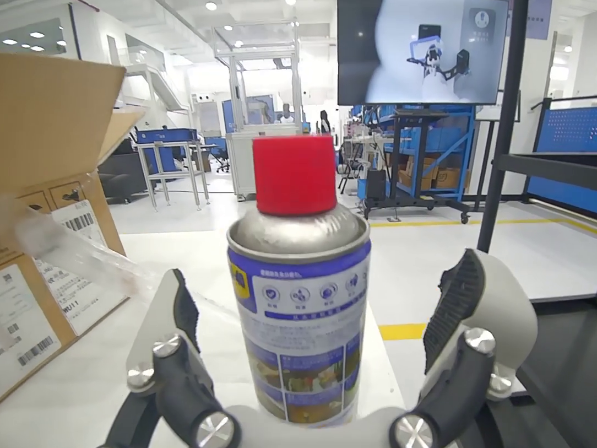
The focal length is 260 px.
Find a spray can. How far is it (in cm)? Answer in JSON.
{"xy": [302, 281], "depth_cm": 10.0}
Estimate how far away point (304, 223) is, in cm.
10.1
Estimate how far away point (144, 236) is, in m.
0.52
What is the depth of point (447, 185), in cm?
298.2
